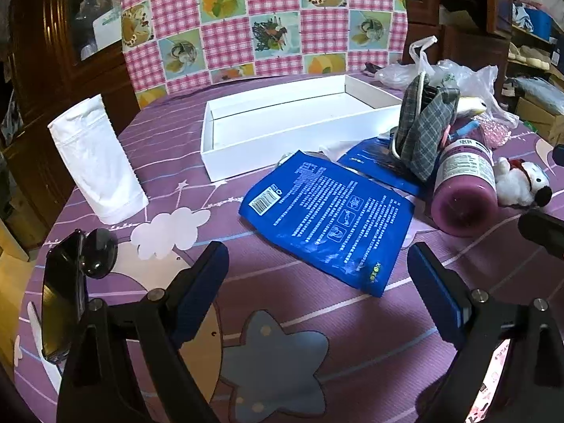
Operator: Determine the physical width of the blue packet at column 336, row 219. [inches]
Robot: Around 4.9 in, I'd say.
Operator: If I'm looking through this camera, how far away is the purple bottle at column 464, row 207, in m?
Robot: 0.161 m.
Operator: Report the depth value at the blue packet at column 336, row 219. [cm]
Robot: Roughly 18.7 cm from the viewpoint.
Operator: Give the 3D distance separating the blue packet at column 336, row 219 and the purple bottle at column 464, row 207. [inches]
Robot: Just about 4.0 in.
